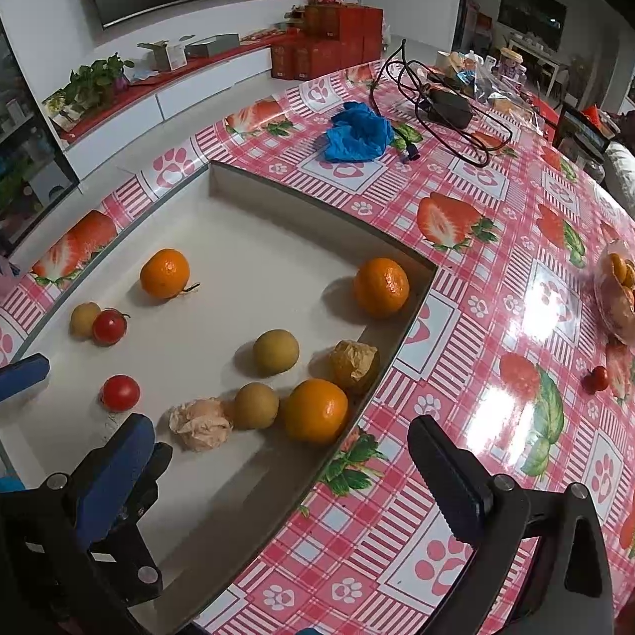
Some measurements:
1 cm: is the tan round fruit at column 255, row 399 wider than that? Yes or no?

Yes.

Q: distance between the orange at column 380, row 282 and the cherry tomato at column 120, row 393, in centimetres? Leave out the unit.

17.0

